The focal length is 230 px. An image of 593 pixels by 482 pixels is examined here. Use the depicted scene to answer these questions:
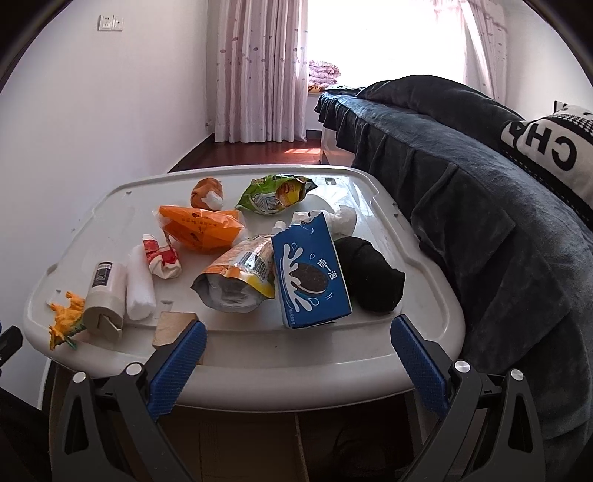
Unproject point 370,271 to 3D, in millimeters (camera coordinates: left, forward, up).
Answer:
(-68, 209, -14)

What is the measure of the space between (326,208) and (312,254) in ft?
0.686

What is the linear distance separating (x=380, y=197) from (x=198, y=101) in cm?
180.1

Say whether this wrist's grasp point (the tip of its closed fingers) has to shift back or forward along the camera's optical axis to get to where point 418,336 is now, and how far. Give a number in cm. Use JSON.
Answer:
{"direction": "back", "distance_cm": 4.7}

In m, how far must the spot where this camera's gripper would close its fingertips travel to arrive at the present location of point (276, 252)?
0.056

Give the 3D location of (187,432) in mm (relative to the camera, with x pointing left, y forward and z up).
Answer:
(245, 345, -384)

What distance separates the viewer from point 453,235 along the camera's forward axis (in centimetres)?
25.6

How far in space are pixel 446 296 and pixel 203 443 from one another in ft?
1.718

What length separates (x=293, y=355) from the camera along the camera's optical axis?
185 millimetres

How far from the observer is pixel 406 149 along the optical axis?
13.40 inches

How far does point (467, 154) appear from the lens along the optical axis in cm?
23.1

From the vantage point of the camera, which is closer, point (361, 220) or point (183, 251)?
point (183, 251)

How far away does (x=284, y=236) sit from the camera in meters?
0.169

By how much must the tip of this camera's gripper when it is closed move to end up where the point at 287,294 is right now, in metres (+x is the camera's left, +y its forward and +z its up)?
(0.009, 0.029, 0.011)

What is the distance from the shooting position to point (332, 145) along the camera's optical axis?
3.650 feet

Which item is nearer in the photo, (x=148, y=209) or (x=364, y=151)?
(x=148, y=209)

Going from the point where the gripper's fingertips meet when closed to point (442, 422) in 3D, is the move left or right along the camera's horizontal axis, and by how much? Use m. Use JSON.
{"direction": "right", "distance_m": 0.038}

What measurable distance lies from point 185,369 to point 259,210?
0.280m

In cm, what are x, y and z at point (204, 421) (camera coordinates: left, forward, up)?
(20.4, 36.7, -35.5)

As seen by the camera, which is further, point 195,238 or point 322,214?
point 195,238

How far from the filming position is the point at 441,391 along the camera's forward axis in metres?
0.055

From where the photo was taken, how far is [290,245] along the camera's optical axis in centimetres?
16.9

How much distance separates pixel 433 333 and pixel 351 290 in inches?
3.97

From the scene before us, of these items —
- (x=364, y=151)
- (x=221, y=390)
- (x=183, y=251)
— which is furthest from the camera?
(x=364, y=151)

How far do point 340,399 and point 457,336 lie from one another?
13.9cm

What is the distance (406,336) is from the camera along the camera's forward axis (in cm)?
8.9

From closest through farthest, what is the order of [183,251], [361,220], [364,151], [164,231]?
[164,231] → [183,251] → [361,220] → [364,151]
